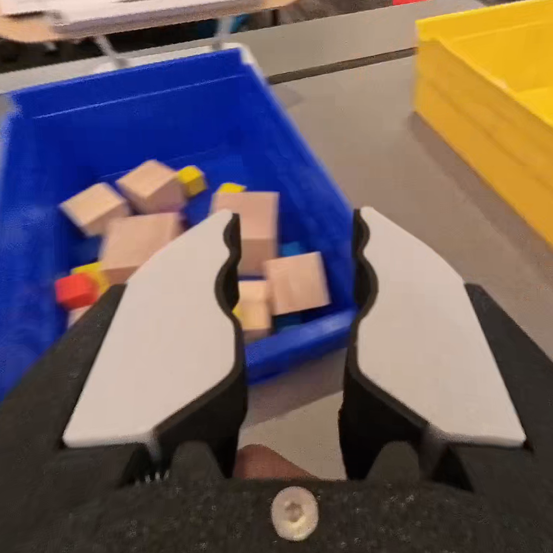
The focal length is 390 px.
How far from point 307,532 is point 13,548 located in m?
0.037

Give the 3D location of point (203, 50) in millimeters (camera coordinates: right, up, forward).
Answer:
(-109, 345, 572)

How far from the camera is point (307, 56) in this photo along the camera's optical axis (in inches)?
21.89

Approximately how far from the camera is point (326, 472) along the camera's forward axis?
25.0 centimetres

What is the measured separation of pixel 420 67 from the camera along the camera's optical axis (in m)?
0.407

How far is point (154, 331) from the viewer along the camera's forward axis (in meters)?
0.083

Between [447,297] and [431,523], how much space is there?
1.94 inches

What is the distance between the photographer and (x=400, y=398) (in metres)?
0.068

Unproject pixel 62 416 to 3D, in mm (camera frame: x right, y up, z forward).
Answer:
(-35, -22, 69)

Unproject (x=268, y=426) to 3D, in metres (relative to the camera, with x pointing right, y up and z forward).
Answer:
(-0.004, -0.097, 0.268)

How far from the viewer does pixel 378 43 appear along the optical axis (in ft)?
1.865

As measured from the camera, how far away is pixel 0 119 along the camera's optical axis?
502 millimetres

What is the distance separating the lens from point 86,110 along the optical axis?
0.366 metres

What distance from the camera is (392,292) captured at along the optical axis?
8.9 cm
